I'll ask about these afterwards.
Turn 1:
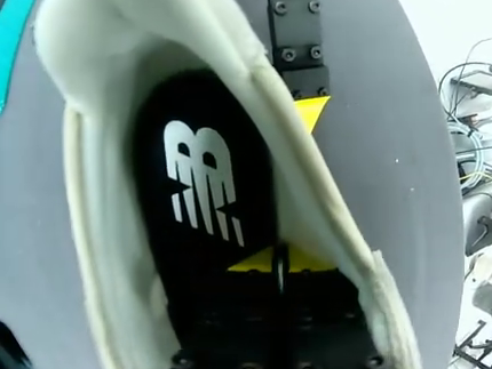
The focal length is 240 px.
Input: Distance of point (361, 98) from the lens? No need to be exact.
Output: Around 14 cm.
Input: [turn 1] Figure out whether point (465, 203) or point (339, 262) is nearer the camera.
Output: The nearer one is point (339, 262).
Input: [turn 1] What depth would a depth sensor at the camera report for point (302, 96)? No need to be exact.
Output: Close to 9 cm.
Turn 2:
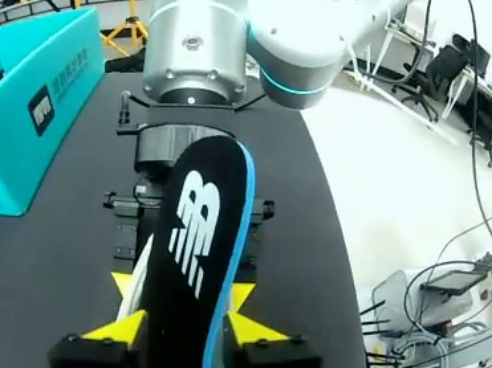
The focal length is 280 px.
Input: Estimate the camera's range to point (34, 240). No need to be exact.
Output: It's roughly 25 cm from the lens.
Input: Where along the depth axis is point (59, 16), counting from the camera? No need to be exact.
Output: 40 cm, roughly.
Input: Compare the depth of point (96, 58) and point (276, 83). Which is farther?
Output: The farther one is point (96, 58).
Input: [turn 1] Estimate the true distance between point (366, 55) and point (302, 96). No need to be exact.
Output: Roughly 10 cm in a straight line.
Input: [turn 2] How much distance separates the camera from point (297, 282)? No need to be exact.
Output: Point (297, 282) sits about 29 cm away.
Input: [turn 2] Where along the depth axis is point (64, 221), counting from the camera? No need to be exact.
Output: Close to 28 cm.
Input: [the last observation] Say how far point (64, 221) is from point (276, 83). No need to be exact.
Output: ~30 cm
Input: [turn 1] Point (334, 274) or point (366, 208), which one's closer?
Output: Looks like point (334, 274).
